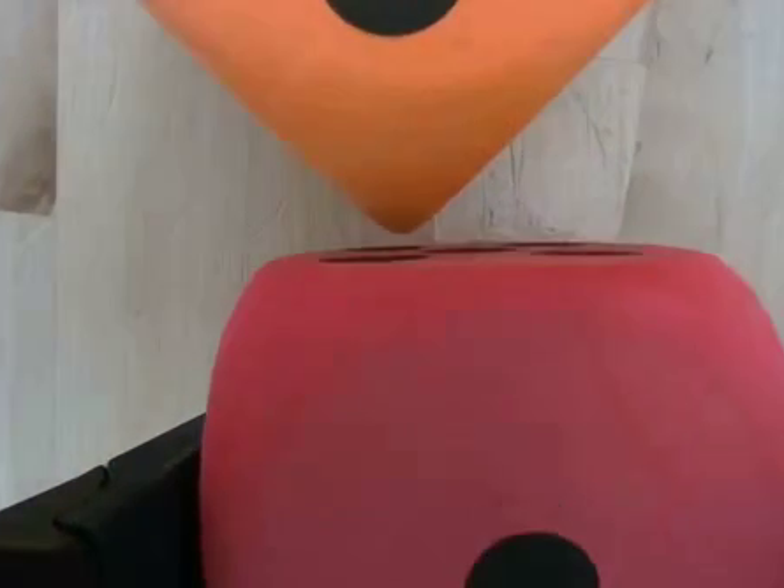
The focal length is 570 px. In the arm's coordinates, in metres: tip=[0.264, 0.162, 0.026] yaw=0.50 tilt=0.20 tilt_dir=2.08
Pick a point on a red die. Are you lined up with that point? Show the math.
Red die: at (499, 439)
Where the gripper would land: (476, 418)
Offset right in the picture: about -0.001 m
Offset up in the picture: about 0.012 m (as if seen from straight overhead; perspective puts the point's pixel below the landing spot)
Picture right, in the arm's axes = (cos(yaw), sin(yaw)) = (cos(0.50), sin(0.50)) = (0.878, 0.479)
Picture up, in the arm's axes = (-sin(yaw), cos(yaw)) = (-0.479, 0.878)
Move = offset right * picture right + offset up * picture up = -0.001 * (0.878, 0.479) + 0.012 * (-0.479, 0.878) = (-0.007, 0.010) m
Goal = tip + move = (0.264, 0.162) + (-0.007, 0.010) = (0.257, 0.172) m
Length of the move = sqrt((-0.007)^2 + 0.010^2) = 0.012 m
Lined up (within 0.02 m)? 0.012 < 0.02, so yes
